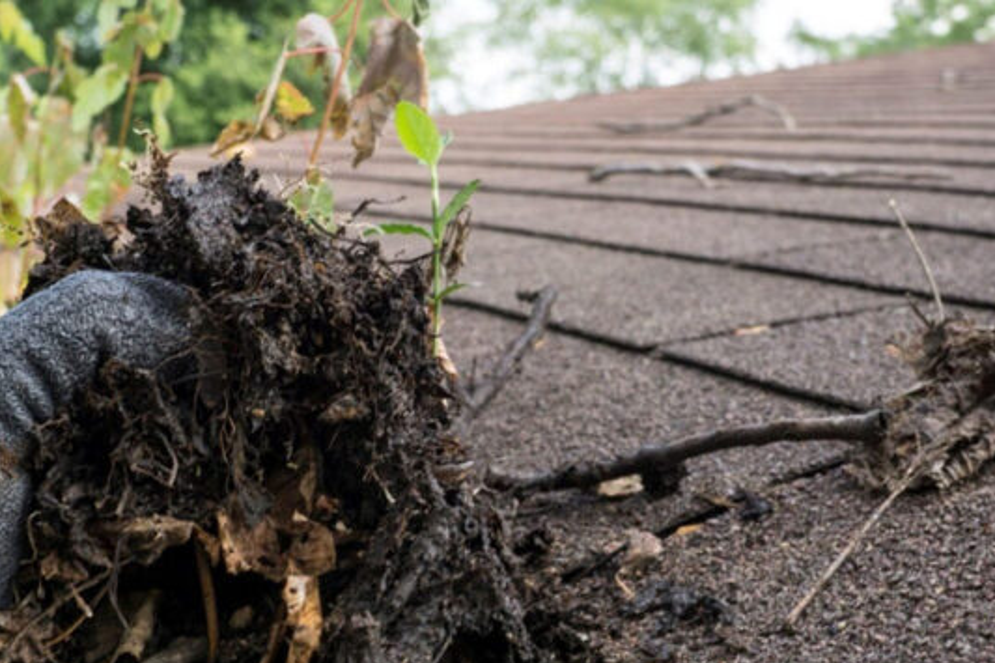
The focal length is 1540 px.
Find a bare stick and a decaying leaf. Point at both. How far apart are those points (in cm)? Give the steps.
Bare stick: pixel (693, 449), depth ~ 45.5 cm
Decaying leaf: pixel (958, 406), depth ~ 45.1 cm
Gap across the image ~ 7.8 cm
Depth gap = 45.5 - 45.1 = 0.4 cm
Total distance = sqrt(gap across the image**2 + depth gap**2) = sqrt(7.8**2 + 0.4**2) = 7.8 cm
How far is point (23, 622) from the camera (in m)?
0.394
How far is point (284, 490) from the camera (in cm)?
40.9
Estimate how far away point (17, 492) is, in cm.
39.2
